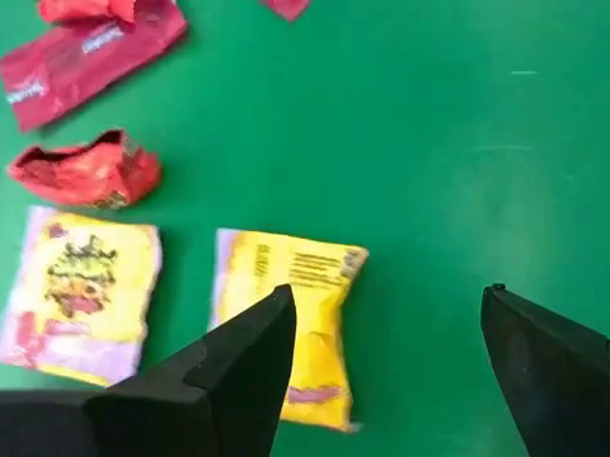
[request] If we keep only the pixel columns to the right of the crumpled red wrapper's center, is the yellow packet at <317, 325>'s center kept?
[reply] yes
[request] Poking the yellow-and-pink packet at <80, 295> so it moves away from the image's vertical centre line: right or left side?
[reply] right
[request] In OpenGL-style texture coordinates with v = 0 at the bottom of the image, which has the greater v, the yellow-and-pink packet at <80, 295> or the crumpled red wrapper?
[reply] the crumpled red wrapper
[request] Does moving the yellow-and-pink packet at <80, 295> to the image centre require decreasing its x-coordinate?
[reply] no
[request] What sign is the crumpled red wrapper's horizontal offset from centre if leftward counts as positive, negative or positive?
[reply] positive
